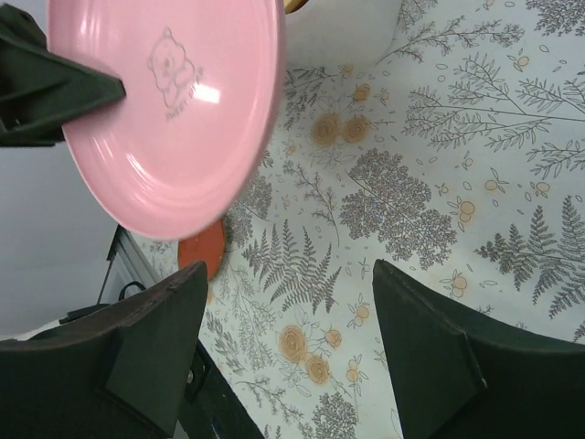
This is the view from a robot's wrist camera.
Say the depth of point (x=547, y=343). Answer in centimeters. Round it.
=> It's roughly 7 cm from the lens.
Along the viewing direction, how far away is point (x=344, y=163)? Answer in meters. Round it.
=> About 0.38 m.
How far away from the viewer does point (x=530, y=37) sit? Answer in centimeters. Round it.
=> About 27 cm from the camera.
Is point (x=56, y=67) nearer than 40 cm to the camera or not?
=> yes
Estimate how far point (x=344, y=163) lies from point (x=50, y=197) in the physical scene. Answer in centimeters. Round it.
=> Straight line: 56 cm.
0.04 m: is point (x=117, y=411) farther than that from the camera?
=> yes
